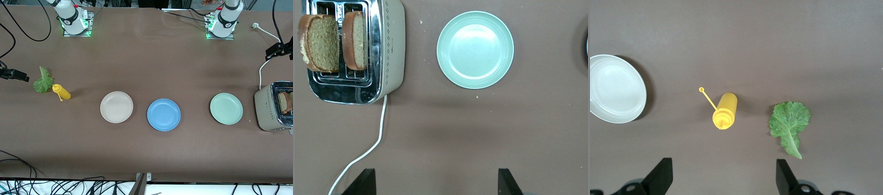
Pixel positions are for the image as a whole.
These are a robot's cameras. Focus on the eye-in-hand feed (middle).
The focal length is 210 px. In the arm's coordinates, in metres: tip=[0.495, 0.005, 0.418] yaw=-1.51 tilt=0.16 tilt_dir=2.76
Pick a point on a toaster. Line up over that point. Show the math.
Toaster: pixel (391, 44)
Going straight down, the gripper lands at: (457, 81)
Offset right in the image ≈ -0.135 m
Offset up in the image ≈ 0.101 m
Image right, in the arm's axes = (cos(yaw), sin(yaw)) = (cos(-1.51), sin(-1.51)) = (0.061, -0.998)
Image up, in the arm's axes = (-sin(yaw), cos(yaw)) = (0.998, 0.061)
Move = offset right × image right + offset up × image up = -0.135 × (0.061, -0.998) + 0.101 × (0.998, 0.061) = (0.093, 0.141) m
New position = tip + move = (0.495, 0.005) + (0.093, 0.141) = (0.588, 0.146) m
Length of the move = √(0.093² + 0.141²) = 0.169 m
Lined up before moving (within 0.02 m)? 0.169 ≥ 0.02, so no
